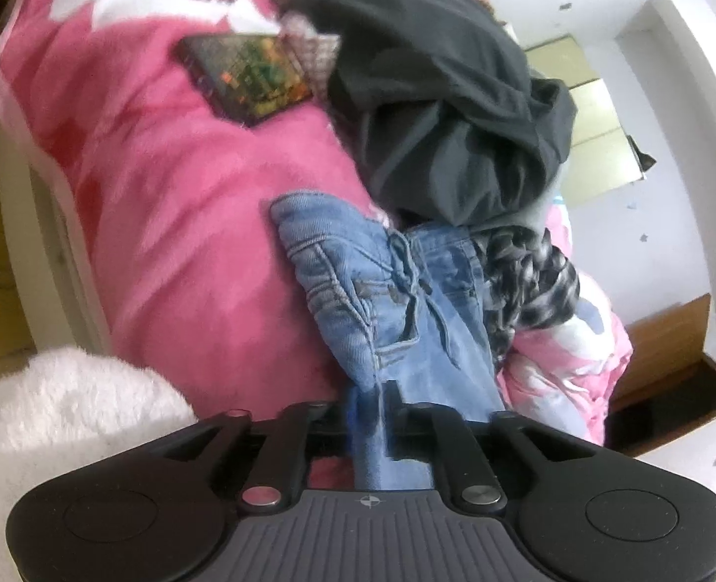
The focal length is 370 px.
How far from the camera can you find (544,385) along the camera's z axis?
699mm

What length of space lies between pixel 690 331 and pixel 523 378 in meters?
2.445

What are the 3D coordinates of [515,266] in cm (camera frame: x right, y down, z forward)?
(21.7, -3.4, 48.2)

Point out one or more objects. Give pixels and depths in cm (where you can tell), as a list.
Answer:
- white fluffy cloth [63, 422]
- pink blanket [172, 213]: 15.4 cm
- blue jeans [395, 298]
- dark hoodie [445, 114]: 32.5 cm
- dark book [247, 75]: 20.8 cm

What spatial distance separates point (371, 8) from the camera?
30.1cm

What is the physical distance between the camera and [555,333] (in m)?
0.648

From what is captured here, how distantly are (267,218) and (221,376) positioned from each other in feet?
0.268

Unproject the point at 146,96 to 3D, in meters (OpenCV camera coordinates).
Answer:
(-0.110, -0.101, 0.151)

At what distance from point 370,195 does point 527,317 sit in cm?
38.9

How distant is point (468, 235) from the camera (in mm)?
439

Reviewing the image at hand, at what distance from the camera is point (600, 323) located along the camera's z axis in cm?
70.3

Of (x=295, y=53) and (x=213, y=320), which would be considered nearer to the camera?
(x=213, y=320)

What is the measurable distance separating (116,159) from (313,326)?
0.447ft

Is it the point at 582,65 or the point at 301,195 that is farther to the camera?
the point at 582,65

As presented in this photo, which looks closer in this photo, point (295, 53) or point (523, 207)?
point (295, 53)

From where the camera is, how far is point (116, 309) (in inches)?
6.50

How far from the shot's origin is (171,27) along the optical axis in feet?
0.511

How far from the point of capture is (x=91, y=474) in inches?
2.21
